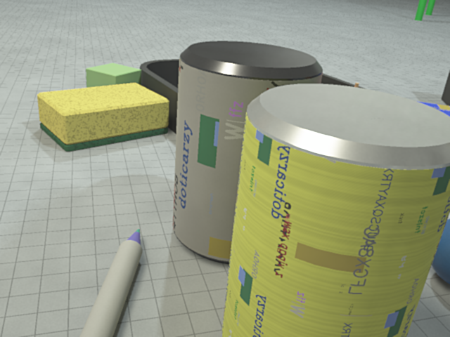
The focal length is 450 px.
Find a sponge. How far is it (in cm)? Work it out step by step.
Pixel: (102, 115)
Edge pixels: (40, 123), (168, 110)
Size in the image = sqrt((168 - 40)^2 + (123 - 110)^2) = 129 px
True size: about 11.2 cm
Depth = focal length * true size / size in the image = 450 * 11.2 / 129 = 39.1 cm
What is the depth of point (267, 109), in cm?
14.3
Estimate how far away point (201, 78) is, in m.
0.208
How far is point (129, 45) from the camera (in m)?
0.788
